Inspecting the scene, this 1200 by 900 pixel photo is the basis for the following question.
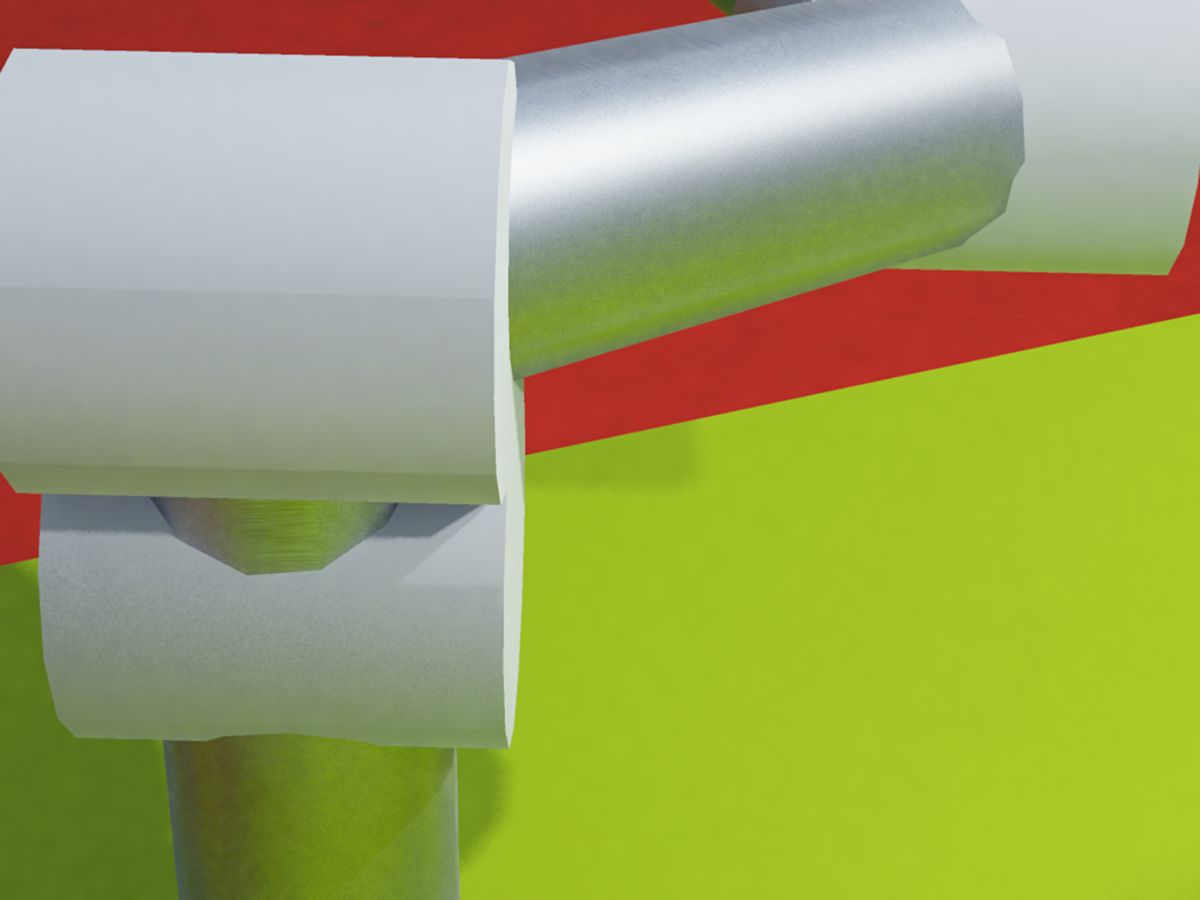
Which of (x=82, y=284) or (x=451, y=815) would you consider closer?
(x=82, y=284)

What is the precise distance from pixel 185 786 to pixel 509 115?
0.638 ft

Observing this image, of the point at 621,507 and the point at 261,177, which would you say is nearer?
the point at 261,177

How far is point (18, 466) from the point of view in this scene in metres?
0.53

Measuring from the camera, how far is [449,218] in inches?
19.76

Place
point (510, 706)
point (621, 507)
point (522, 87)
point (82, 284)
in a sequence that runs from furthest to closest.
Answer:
point (621, 507), point (510, 706), point (522, 87), point (82, 284)

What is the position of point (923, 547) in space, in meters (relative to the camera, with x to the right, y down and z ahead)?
(0.122, 0.037, 0.960)

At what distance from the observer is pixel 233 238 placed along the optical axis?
0.50 m

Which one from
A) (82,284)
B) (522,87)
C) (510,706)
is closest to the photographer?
(82,284)

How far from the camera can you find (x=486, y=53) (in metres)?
3.03

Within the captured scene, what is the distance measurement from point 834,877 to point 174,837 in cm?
24.1

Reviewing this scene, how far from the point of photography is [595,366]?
2410 millimetres

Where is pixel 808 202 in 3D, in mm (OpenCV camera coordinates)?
(51, -60, 616)

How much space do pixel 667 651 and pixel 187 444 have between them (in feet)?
1.33

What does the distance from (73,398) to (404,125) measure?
0.283 ft

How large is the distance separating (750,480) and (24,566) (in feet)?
0.92

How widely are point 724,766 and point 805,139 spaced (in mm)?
297

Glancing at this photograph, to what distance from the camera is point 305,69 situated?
0.53 metres

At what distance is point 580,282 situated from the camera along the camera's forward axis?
56.5cm

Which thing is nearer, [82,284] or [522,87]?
[82,284]

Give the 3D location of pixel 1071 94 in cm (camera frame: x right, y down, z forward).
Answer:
(12.4, -9.4, 67.0)

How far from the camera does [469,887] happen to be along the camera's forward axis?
2.616 feet

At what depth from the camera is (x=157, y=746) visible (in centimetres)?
85.4
